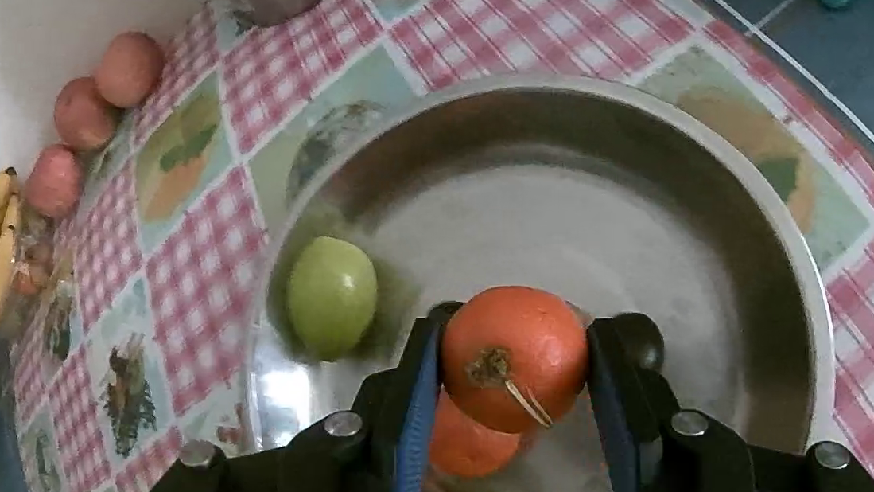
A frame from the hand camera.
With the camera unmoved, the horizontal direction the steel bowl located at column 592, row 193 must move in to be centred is left.
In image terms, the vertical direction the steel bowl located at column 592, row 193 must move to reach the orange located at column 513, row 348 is down.
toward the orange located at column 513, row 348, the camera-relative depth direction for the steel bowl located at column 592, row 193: closer
